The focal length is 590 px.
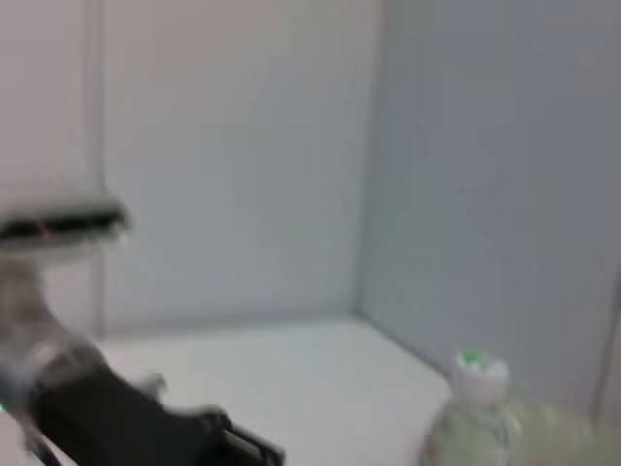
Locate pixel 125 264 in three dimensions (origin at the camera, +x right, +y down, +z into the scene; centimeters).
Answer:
(-24.2, 3.8, 74.6)

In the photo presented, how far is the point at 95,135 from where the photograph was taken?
68.4 centimetres

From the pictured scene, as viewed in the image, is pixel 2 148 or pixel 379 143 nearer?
pixel 2 148

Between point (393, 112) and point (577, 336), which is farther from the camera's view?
point (393, 112)

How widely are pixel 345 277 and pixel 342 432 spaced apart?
387mm

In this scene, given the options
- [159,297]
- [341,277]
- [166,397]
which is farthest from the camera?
[341,277]

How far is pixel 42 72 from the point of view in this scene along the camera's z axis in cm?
63.7

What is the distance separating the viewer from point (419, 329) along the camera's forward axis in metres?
0.771

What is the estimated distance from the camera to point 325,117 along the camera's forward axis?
2.719 feet

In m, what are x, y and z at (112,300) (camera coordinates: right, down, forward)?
(-0.261, 0.084, 0.752)

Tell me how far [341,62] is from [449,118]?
0.196 metres

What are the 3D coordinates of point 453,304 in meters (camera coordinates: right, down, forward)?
(0.167, 0.086, 0.719)

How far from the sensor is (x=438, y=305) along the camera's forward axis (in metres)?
0.741

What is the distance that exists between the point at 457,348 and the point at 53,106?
54.3cm

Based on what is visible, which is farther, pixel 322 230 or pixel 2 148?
pixel 322 230

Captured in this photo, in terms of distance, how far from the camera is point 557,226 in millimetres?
594

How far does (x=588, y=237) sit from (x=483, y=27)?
0.257 meters

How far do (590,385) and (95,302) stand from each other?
567 millimetres

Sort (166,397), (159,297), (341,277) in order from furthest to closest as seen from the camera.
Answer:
(341,277), (159,297), (166,397)

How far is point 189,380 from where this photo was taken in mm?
603

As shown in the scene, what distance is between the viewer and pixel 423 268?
75.7 cm

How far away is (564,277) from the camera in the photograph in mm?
593

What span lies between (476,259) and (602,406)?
199 mm
